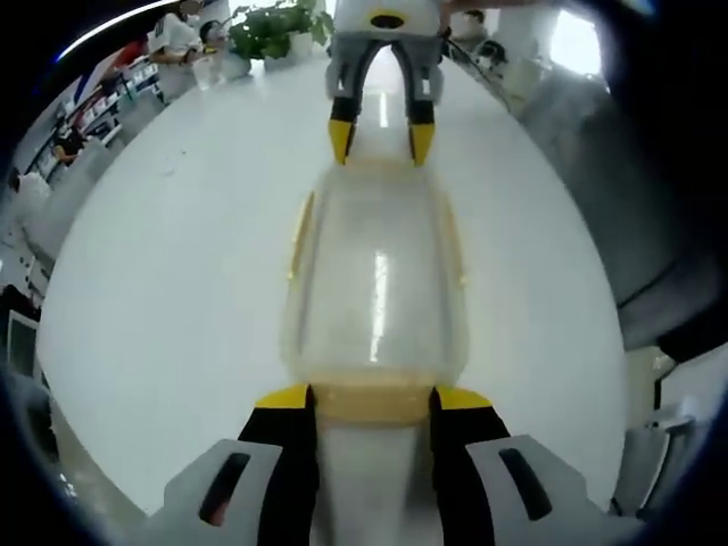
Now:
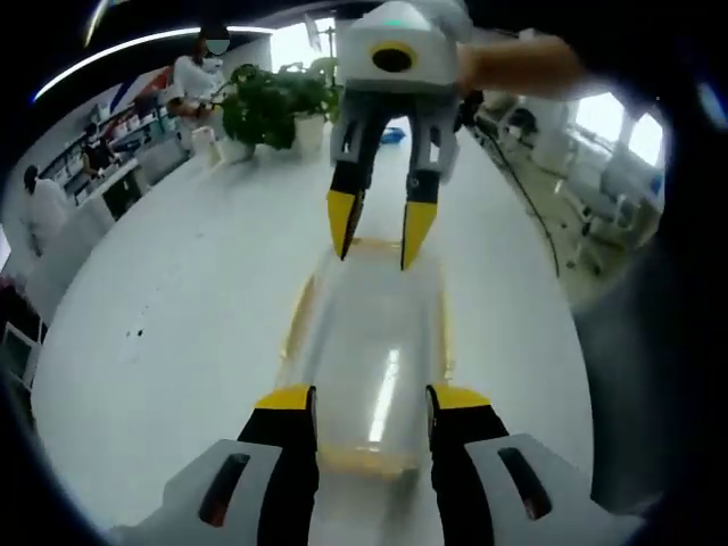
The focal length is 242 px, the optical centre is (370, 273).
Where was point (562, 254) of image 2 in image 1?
hidden
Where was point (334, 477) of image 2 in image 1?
[358, 147]
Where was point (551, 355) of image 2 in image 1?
[494, 121]
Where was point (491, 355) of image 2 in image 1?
[448, 112]
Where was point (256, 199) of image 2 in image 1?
[267, 83]
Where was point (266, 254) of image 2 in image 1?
[288, 94]
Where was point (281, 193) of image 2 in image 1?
[287, 77]
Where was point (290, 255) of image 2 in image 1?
[306, 91]
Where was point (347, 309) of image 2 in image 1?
hidden
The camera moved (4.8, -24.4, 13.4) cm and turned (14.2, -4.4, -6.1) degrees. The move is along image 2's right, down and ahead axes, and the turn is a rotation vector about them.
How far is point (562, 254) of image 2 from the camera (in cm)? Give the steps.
Same point in image 1: hidden, so can't triangulate
Depth: about 151.0 cm
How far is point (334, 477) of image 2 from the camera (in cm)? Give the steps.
Same point in image 1: (358, 147)
Lens distortion: too large to triangulate
Depth: about 14.4 cm
